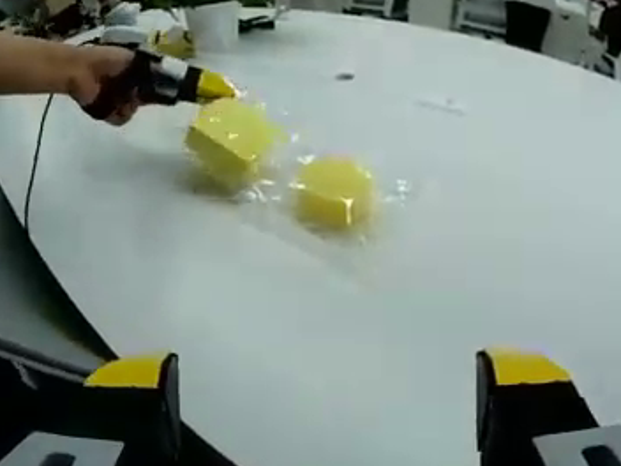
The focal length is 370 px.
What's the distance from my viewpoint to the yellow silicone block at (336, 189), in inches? 14.0 inches.
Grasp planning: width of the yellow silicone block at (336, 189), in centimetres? Just about 7.1 centimetres.
